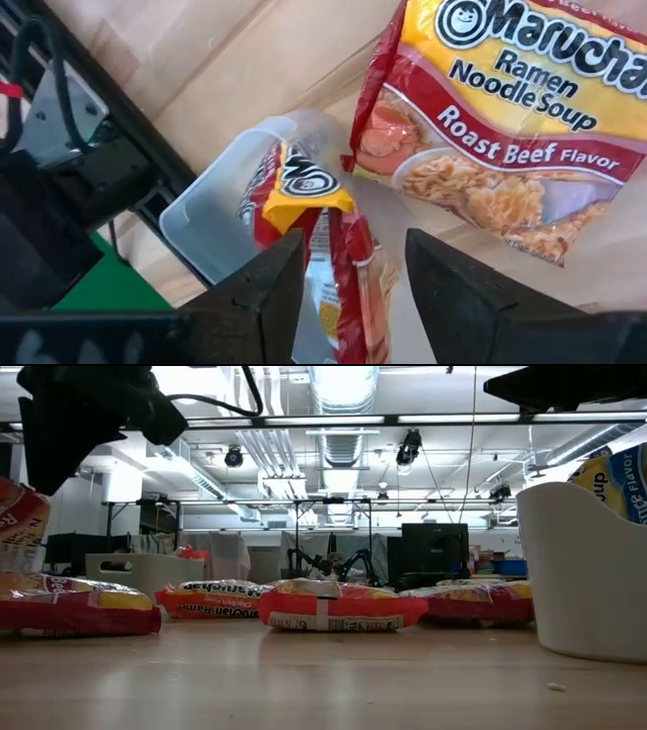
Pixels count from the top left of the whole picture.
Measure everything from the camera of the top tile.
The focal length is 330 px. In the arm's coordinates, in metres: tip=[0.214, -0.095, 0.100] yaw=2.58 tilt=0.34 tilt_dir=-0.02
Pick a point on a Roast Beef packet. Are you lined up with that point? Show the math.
Roast Beef packet: pixel (506, 120)
Where the gripper would land: (363, 223)
Offset right in the picture: about 0.054 m
Offset up in the picture: about 0.020 m
Picture right, in the arm's axes = (cos(yaw), sin(yaw)) = (cos(2.58), sin(2.58)) = (-0.846, 0.533)
Picture up, in the arm's axes = (-sin(yaw), cos(yaw)) = (-0.533, -0.846)
Move = offset right * picture right + offset up * picture up = 0.054 * (-0.846, 0.533) + 0.020 * (-0.533, -0.846) = (-0.056, 0.012) m
New position = tip + move = (0.214, -0.095) + (-0.056, 0.012) = (0.158, -0.083) m
Length of the move = sqrt((-0.056)^2 + 0.012^2) = 0.057 m
Lined up (within 0.02 m)? 0.057 >= 0.02, so no
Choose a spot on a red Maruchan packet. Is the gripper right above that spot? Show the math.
Red Maruchan packet: pixel (323, 228)
Where the gripper would land: (363, 223)
Offset right in the picture: about -0.015 m
Offset up in the picture: about -0.005 m
Picture right, in the arm's axes = (cos(yaw), sin(yaw)) = (cos(2.58), sin(2.58)) = (-0.846, 0.533)
Picture up, in the arm's axes = (-sin(yaw), cos(yaw)) = (-0.533, -0.846)
Move = offset right * picture right + offset up * picture up = -0.015 * (-0.846, 0.533) + (-0.005) * (-0.533, -0.846) = (0.015, -0.004) m
New position = tip + move = (0.214, -0.095) + (0.015, -0.004) = (0.229, -0.099) m
Length of the move = sqrt(0.015^2 + (-0.004)^2) = 0.016 m
Lined up (within 0.02 m)? 0.016 < 0.02, so yes
